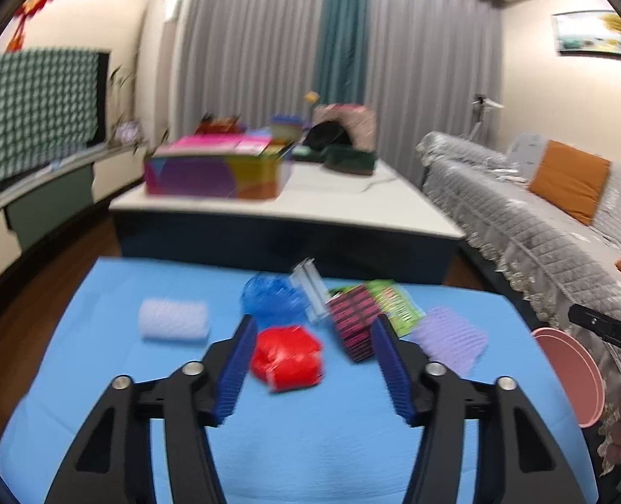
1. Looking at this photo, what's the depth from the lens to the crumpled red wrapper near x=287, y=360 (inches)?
8.9 inches.
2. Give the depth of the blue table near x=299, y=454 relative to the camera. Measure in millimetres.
166 millimetres.
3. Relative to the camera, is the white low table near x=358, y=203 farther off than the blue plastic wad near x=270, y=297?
Yes.
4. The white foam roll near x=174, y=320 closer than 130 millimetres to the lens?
No.
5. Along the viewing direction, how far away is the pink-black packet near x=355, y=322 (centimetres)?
26.7 centimetres.
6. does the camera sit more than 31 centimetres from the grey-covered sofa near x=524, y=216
Yes.
